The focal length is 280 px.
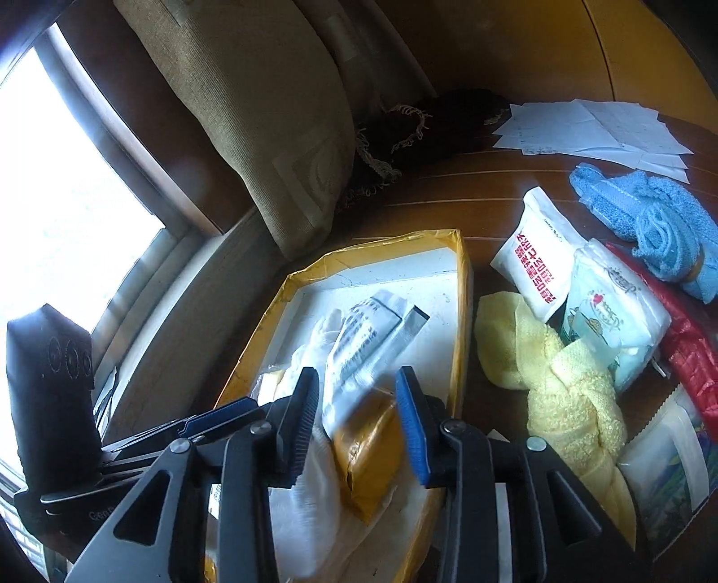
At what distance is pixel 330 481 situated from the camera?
0.121 meters

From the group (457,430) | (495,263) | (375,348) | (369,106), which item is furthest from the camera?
(369,106)

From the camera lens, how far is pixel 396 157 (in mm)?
378

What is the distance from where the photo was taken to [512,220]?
22.1cm

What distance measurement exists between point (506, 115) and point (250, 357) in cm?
55.1

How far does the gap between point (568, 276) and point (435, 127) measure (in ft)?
1.156

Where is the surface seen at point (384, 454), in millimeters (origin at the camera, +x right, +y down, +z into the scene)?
(14, 80, 129)

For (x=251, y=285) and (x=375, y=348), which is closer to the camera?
(x=375, y=348)

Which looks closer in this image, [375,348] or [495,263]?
[375,348]

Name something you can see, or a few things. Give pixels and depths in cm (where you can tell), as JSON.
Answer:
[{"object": "blue cloth", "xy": [651, 219]}, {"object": "green-and-white tissue pack", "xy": [610, 327]}, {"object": "white printed sachet", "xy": [359, 354], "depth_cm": 15.2}, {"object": "yellow towel", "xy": [556, 393], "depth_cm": 9.2}]

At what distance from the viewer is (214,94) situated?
0.198 m

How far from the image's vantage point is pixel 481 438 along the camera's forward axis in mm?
73

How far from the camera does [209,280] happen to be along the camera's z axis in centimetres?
30.3

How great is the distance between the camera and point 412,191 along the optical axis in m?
0.339

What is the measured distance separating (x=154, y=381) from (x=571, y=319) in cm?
39.7

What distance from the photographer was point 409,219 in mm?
302

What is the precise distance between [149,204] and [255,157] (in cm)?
22.7

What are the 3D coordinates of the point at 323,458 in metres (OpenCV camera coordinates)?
(-0.019, 0.085, 0.132)
